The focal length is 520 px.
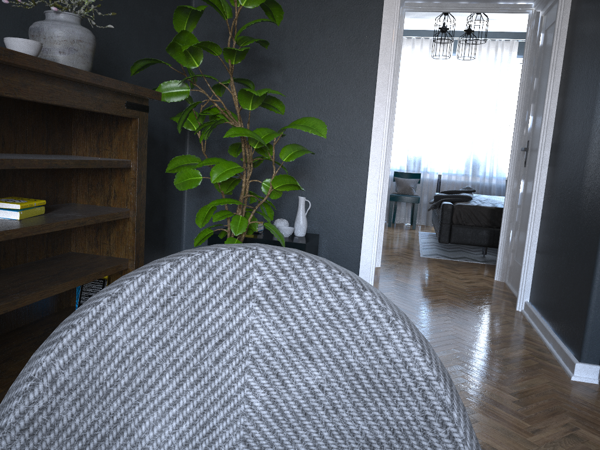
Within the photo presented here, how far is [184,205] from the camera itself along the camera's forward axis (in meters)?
3.92

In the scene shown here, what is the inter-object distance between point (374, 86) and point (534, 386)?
7.04 feet

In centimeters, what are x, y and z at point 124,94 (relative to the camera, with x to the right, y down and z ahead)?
(-75, -59, 222)

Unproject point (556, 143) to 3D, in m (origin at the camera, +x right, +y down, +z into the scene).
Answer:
(1.57, -0.55, 3.17)

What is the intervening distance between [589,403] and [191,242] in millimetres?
2783

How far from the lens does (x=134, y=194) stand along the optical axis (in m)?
2.41

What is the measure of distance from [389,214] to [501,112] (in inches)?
86.8

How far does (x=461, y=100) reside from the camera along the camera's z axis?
7.68 metres

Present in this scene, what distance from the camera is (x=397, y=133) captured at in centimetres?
790

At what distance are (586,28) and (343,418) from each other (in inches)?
118

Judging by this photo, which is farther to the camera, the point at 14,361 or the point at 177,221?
the point at 177,221

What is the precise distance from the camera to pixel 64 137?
245 centimetres

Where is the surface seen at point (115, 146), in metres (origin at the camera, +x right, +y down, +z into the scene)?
(-0.87, -0.41, 2.46)

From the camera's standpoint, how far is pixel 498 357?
8.51ft

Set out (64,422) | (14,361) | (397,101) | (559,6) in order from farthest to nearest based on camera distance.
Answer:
(397,101) > (559,6) > (14,361) > (64,422)

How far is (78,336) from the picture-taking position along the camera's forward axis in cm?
52

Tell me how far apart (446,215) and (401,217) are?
289 cm

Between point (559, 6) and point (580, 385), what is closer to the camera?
point (580, 385)

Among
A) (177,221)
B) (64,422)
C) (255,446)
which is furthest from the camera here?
(177,221)

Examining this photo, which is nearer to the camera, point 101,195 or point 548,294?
point 101,195

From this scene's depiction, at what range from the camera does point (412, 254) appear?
17.8ft

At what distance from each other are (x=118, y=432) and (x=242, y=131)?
2069 millimetres

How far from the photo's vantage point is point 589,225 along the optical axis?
2.45 metres
